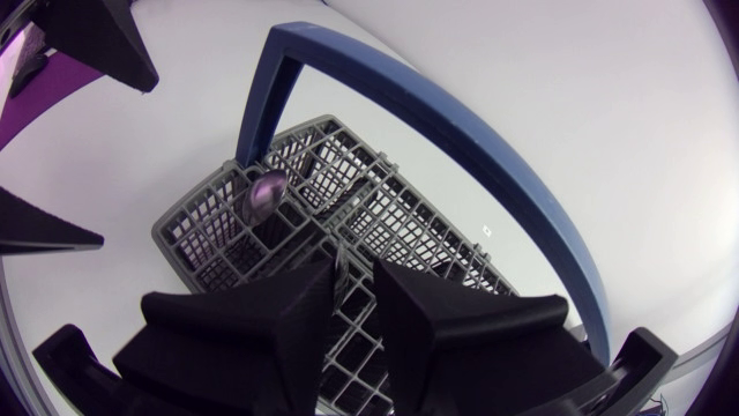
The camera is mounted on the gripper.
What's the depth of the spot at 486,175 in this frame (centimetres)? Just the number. 6.4
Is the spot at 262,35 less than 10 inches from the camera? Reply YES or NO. NO
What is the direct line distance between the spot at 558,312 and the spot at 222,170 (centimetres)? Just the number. 15.7
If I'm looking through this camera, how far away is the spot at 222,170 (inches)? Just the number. 5.3
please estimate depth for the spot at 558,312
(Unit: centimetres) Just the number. 3.9
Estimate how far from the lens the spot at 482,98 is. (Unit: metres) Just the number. 0.538
